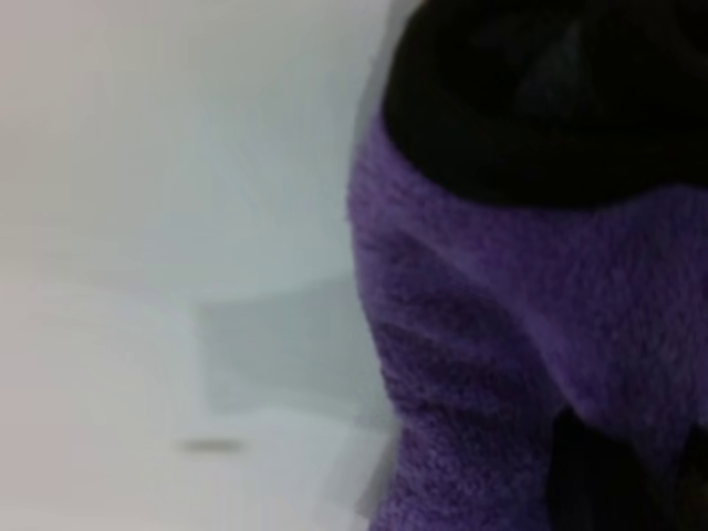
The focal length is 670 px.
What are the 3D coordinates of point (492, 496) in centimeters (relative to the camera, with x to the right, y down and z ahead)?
(2.8, 4.4, 13.3)

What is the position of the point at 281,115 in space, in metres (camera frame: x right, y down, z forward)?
(-0.011, -0.026, 0.114)

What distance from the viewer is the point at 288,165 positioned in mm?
118

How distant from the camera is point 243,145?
0.117 m

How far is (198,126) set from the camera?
11.5 cm

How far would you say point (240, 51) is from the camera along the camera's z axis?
0.110 meters

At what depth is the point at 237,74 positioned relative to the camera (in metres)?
0.111

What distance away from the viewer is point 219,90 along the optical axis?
11.2 centimetres

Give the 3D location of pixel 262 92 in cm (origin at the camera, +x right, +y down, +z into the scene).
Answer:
(-1.4, -3.0, 11.3)

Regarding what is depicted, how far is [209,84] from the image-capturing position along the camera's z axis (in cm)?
11.2

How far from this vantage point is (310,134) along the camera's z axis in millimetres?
116

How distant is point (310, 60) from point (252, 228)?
3.2cm

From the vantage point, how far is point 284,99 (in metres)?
0.113
